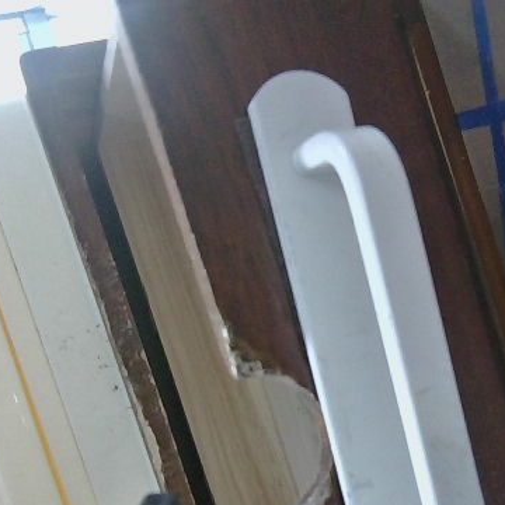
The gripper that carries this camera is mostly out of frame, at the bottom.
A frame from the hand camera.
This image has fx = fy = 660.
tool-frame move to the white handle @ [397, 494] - Right 0.6 cm, down 0.7 cm, forward 1.5 cm.
